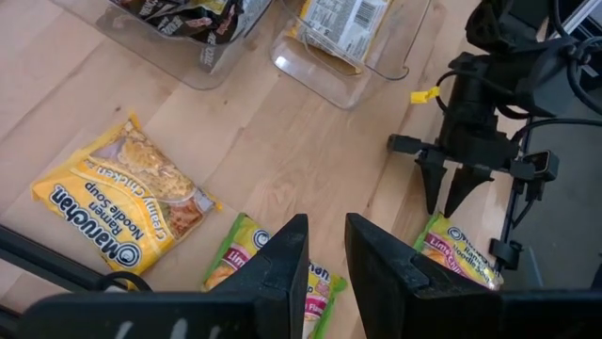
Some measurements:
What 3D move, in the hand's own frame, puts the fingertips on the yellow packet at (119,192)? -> 7.2 in left; 2.3 in down; 6.4 in forward.
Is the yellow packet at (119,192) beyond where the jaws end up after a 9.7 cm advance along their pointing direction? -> Yes.
